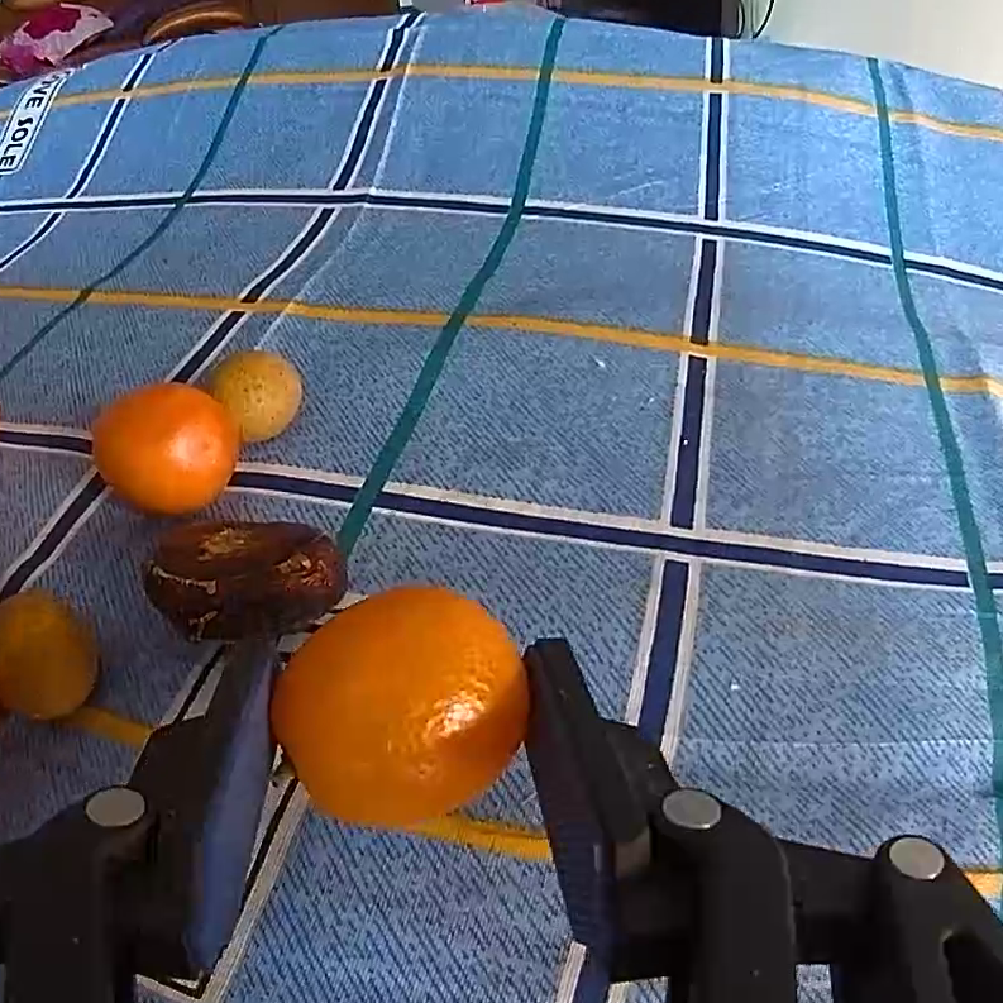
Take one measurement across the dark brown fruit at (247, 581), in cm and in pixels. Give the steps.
Actual size ≈ 4.1 cm
Edge pixels: (143, 578), (345, 584)
Size in the image = √((345 - 143)² + (584 - 578)²) = 202 px
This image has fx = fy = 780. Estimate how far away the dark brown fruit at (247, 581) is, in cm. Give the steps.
Depth = focal length × actual size / size in the image = 780 × 4.1 / 202 = 15.8 cm
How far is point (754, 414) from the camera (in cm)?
20.1
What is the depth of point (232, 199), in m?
0.33
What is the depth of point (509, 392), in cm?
22.1
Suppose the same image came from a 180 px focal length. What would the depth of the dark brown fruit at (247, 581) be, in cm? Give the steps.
Depth = focal length × actual size / size in the image = 180 × 4.1 / 202 = 3.7 cm
